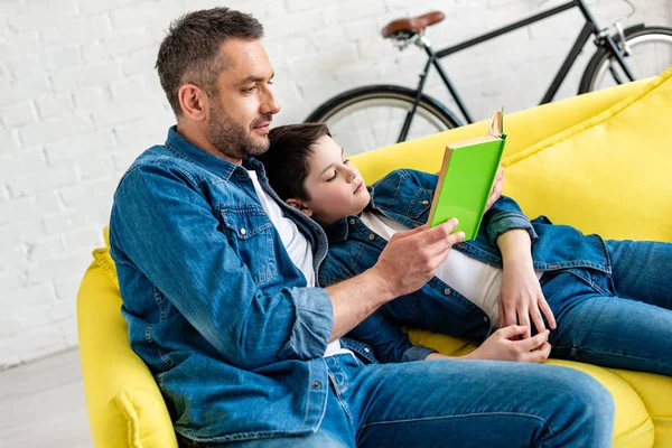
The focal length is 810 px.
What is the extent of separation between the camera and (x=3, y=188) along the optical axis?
3416 mm

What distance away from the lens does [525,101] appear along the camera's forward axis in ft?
12.7

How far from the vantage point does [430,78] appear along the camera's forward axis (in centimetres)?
372

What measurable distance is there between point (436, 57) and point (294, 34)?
2.08ft

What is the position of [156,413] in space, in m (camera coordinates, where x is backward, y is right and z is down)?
(-1.28, -0.28, 0.30)

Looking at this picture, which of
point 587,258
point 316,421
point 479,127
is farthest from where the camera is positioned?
point 479,127

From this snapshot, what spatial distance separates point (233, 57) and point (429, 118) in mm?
2001

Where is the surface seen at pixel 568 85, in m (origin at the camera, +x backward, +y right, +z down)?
(-3.92, 1.12, -0.67)

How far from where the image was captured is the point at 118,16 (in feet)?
11.2

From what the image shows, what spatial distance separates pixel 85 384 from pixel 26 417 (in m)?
1.59

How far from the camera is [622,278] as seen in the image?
1.72m

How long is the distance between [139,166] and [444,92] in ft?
8.27

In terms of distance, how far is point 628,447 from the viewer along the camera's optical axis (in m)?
1.44

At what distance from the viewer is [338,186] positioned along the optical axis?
5.75 ft

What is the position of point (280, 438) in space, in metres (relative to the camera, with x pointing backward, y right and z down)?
(-1.28, -0.09, 0.34)

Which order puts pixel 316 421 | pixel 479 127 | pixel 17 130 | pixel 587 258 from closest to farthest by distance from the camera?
pixel 316 421 → pixel 587 258 → pixel 479 127 → pixel 17 130

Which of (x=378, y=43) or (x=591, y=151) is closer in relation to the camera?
(x=591, y=151)

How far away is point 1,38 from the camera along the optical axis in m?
3.34

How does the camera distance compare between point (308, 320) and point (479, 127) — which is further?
point (479, 127)

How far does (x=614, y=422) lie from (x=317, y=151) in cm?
81

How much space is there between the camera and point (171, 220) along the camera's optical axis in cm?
134

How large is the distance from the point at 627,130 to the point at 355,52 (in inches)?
72.8

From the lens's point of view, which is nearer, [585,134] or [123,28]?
[585,134]
